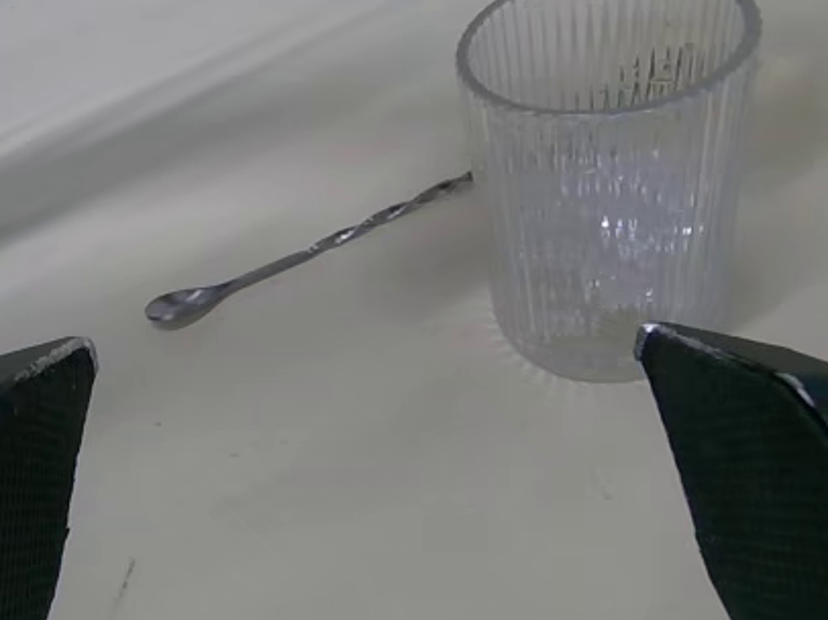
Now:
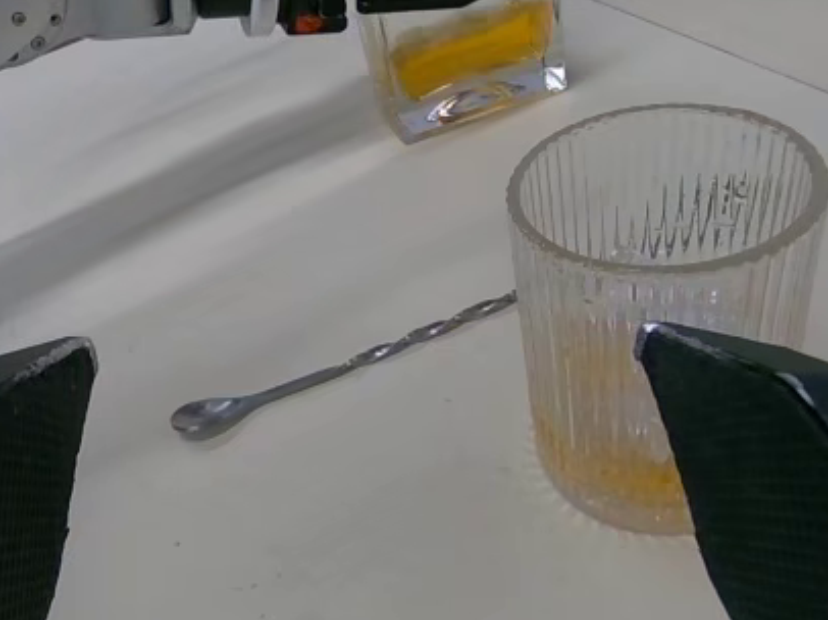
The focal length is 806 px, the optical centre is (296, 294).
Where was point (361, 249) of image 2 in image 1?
[323, 141]
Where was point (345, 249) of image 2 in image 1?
[307, 142]
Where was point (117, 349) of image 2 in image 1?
[87, 251]
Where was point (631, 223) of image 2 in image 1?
[581, 86]
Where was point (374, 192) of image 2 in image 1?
[333, 85]
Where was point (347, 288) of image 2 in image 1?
[311, 178]
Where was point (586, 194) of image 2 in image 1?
[537, 58]
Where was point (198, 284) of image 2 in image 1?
[163, 184]
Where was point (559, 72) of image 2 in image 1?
out of view
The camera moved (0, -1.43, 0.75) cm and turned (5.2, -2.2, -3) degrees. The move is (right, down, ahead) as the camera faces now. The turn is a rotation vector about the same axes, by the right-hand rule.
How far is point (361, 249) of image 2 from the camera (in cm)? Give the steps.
Match in image 1: (323, 141)
Lens distortion: small
Without the rotation = (323, 141) rotated by (-5.2, 2.2, 3) degrees = (359, 218)
Parallax in y = 218 - 249 = -31 px
Pixels from centre = 218 - 294 = -76 px
Depth = (focal length * move down - pixels from centre * move ahead) / parallax = (806 * (-1.43) - (-76) * 0.75) / (-31) = (-1152.58 - (-57)) / (-31) = -1095.58 / (-31) = 35.3 cm
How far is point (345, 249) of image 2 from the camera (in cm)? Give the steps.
Match in image 1: (307, 142)
Lens distortion: small
Without the rotation = (307, 142) rotated by (-5.2, 2.2, 3) degrees = (344, 218)
Parallax in y = 218 - 249 = -31 px
Pixels from centre = 218 - 294 = -76 px
Depth = (focal length * move down - pixels from centre * move ahead) / parallax = (806 * (-1.43) - (-76) * 0.75) / (-31) = (-1152.58 - (-57)) / (-31) = -1095.58 / (-31) = 35.3 cm
